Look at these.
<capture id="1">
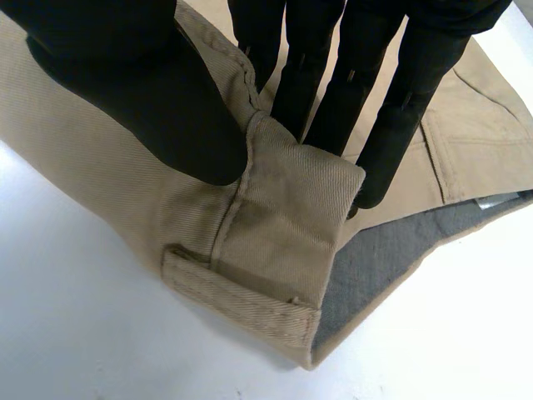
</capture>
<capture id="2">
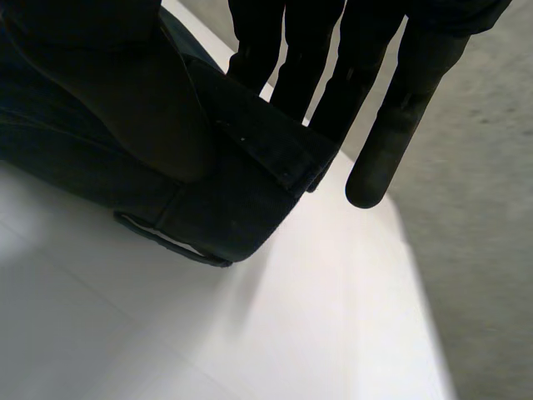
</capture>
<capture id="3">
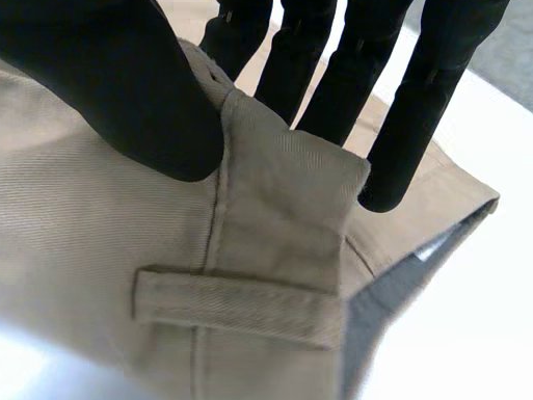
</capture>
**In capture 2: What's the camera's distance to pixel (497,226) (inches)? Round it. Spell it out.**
twenty-five inches

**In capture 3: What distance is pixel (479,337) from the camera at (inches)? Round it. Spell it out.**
nine inches

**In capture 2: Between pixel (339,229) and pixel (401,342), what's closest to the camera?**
pixel (401,342)

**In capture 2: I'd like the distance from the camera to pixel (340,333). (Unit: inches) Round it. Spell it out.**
ten inches

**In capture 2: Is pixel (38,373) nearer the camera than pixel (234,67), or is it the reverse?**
pixel (38,373)

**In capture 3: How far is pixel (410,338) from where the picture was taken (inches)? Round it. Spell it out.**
eight inches

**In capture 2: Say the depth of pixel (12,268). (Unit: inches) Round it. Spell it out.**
five inches

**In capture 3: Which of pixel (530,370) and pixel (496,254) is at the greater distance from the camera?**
pixel (496,254)

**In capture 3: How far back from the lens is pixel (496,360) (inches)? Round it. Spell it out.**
nine inches

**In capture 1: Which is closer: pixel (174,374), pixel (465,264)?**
pixel (174,374)

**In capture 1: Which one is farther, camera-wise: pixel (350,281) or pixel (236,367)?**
pixel (350,281)

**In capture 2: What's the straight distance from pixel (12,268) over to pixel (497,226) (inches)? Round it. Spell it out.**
thirty inches

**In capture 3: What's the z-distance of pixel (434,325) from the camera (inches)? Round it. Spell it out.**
nine inches

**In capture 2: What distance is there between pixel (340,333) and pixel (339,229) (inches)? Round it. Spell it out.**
six inches

